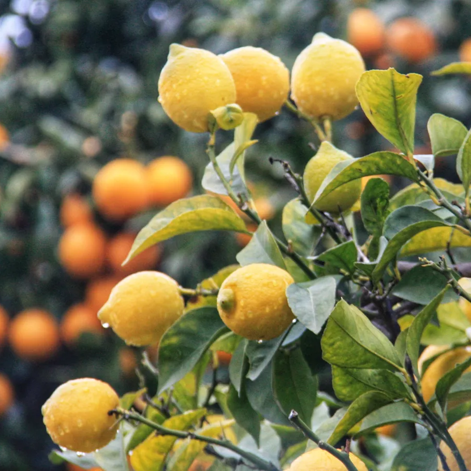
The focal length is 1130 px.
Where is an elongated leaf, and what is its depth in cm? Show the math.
Position in the image: (187, 221)
Opposite edges: (134, 241), (231, 208)
Apparent size = √((231 − 134)² + (241 − 208)²) = 102 px
True size ≈ 8.7 cm
Distance = focal length × true size ÷ apparent size = 1130 × 8.7 ÷ 102 = 96.4 cm
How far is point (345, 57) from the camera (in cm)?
100.9
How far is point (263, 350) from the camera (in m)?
0.913
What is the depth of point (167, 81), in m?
0.963
